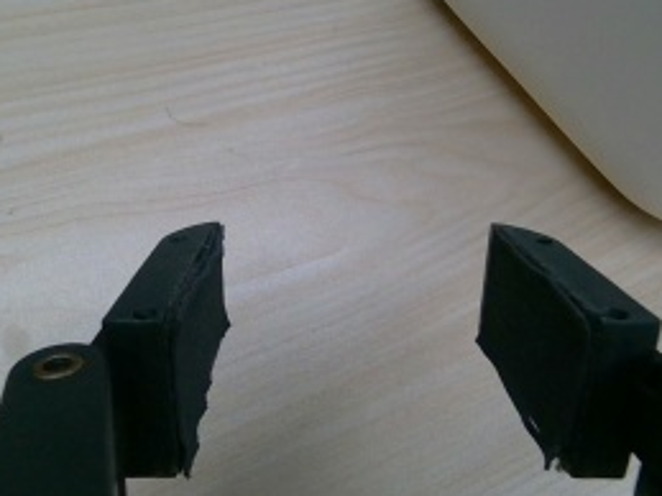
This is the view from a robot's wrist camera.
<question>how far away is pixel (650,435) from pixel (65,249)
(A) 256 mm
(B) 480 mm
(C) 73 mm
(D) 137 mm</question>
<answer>(D)</answer>
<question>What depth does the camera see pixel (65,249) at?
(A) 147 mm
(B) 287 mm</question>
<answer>(A)</answer>
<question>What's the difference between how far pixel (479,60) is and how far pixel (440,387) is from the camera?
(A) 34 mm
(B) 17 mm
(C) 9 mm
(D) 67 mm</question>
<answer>(D)</answer>
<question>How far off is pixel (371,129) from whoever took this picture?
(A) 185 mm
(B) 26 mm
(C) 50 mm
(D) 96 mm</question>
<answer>(A)</answer>
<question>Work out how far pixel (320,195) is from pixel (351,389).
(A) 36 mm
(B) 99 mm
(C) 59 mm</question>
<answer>(C)</answer>
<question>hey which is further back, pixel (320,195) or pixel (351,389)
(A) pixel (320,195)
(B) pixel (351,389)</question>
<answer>(A)</answer>
